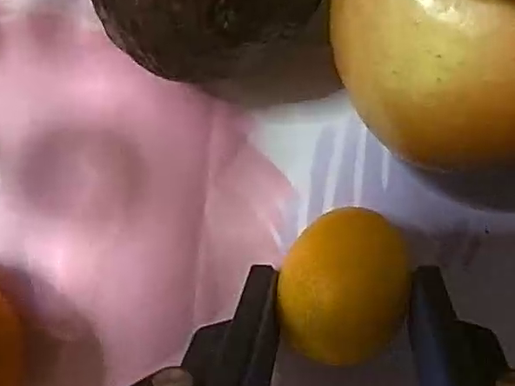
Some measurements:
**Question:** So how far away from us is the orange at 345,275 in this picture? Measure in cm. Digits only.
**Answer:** 10.6

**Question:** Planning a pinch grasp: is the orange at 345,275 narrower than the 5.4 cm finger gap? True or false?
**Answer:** true

